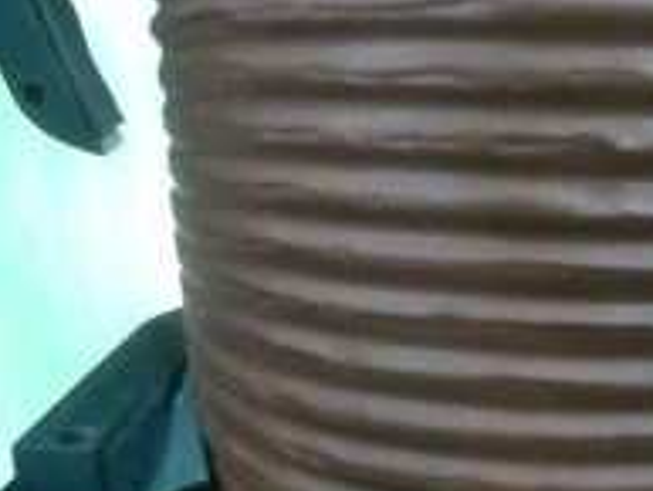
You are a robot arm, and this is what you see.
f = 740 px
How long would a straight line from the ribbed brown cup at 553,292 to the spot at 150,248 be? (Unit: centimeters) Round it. My estimate is 25 cm.
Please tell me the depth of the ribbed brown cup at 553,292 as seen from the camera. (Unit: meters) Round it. Estimated at 0.05 m.
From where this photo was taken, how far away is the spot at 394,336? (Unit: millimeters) I'd estimate 51 mm.
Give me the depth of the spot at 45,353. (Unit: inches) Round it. Close to 10 in.
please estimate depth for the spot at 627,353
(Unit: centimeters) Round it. Around 5 cm.
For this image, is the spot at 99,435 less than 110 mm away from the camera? yes
